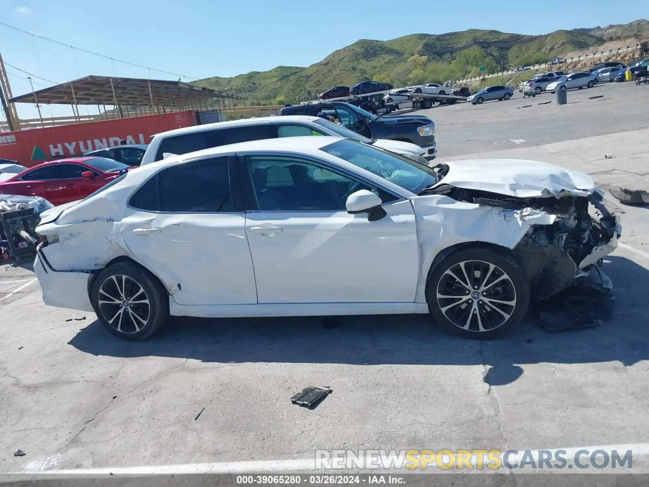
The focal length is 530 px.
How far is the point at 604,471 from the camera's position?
2.84m

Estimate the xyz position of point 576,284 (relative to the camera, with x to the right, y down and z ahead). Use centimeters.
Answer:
(221, 36, 463)

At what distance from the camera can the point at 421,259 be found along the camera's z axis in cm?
429

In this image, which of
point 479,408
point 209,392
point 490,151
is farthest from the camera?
point 490,151

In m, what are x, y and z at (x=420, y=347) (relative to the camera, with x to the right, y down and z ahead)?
(0.79, 0.86, 4.36)

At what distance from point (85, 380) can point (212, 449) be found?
180 centimetres

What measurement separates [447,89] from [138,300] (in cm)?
5366

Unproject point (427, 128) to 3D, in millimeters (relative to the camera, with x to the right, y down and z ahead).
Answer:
(2367, -2639, 12141)

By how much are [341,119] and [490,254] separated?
9901 mm

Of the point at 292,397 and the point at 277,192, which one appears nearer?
the point at 292,397

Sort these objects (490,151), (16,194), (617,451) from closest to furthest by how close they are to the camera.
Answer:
(617,451), (16,194), (490,151)

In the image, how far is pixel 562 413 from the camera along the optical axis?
333 cm

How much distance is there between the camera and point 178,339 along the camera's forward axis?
513 centimetres

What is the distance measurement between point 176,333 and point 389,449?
2.80 m

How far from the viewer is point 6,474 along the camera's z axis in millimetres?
3465

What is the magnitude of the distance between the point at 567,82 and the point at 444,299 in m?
45.9

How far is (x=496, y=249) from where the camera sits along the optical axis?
417cm

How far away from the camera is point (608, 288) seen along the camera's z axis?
454 cm

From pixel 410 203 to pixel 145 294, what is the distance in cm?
259

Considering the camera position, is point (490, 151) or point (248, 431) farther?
point (490, 151)

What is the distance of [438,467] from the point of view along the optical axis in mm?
3039

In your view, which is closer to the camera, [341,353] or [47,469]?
[47,469]

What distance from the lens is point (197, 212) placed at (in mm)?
4801
